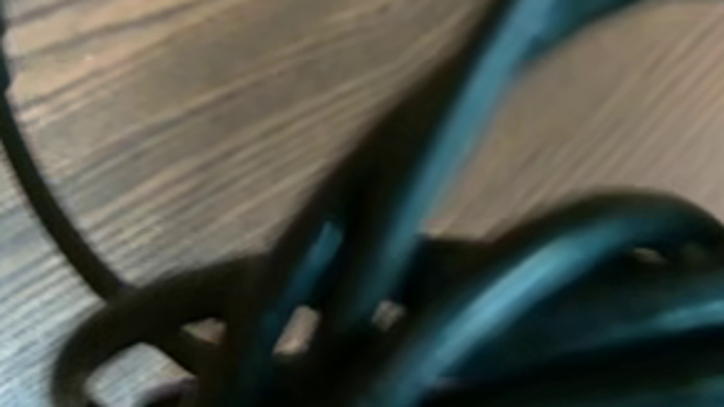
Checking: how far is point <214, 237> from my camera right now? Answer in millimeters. It's roughly 240 millimeters from the lens.
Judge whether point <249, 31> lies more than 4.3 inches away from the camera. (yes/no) Yes.
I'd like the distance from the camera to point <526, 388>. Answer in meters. Approximately 0.082 meters.
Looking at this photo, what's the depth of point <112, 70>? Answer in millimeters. 205 millimeters from the camera.
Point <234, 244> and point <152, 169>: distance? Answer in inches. I get 1.5 inches.
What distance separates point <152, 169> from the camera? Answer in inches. The depth is 8.7 inches.
